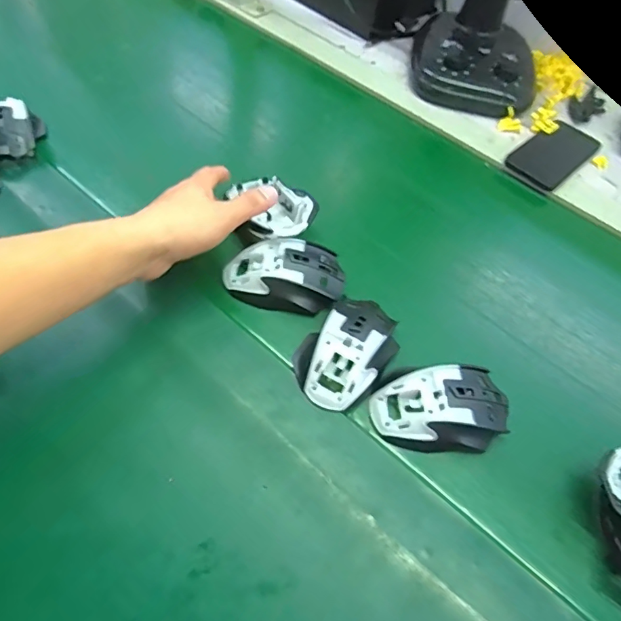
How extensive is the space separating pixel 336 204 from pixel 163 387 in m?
0.503

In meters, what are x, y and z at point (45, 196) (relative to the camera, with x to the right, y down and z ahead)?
(-0.295, -0.128, 0.544)

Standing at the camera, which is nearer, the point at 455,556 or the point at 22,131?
the point at 455,556

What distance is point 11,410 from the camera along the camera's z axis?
0.400 metres

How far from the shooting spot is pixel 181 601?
0.337 m

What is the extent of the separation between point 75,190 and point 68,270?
0.258 metres

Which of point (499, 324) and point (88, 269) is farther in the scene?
point (499, 324)

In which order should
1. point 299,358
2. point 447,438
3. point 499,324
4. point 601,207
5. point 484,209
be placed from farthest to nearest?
1. point 484,209
2. point 601,207
3. point 499,324
4. point 299,358
5. point 447,438

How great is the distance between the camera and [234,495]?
37.3 centimetres

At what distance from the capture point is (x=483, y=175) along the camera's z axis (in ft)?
2.139

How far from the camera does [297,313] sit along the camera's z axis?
481 millimetres

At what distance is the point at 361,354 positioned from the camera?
41.8 centimetres

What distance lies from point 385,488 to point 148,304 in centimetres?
26.2

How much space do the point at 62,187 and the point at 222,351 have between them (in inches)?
11.53

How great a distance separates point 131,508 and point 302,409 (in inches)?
5.97

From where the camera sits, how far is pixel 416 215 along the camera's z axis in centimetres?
73.5

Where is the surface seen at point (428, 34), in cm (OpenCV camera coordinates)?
(17.7, -41.4, 73.0)

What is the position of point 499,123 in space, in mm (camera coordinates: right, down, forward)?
(255, -251, 655)

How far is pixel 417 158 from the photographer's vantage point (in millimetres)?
719

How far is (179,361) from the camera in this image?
1.415 feet

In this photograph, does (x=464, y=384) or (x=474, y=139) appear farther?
(x=474, y=139)

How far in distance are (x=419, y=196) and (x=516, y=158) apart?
0.149 m

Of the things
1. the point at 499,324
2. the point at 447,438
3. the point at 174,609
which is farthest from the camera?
the point at 499,324
